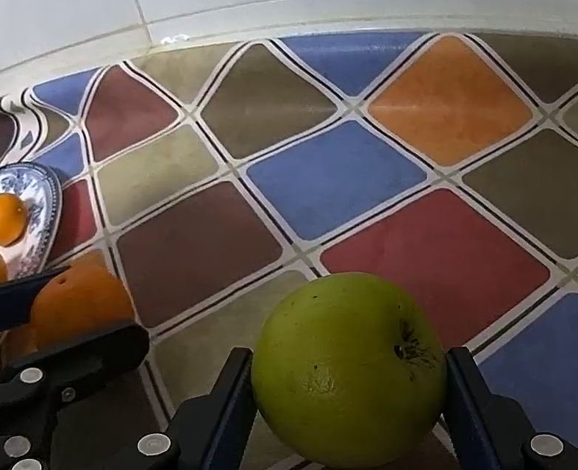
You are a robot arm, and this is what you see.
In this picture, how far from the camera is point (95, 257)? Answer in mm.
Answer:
218 mm.
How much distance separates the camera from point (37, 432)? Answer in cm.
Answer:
10.0 cm.
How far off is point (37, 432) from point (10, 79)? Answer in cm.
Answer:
36.5 cm.
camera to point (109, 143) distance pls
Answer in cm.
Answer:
29.7 cm.
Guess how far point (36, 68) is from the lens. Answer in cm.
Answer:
32.8 cm.
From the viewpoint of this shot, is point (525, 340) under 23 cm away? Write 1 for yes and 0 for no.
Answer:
1
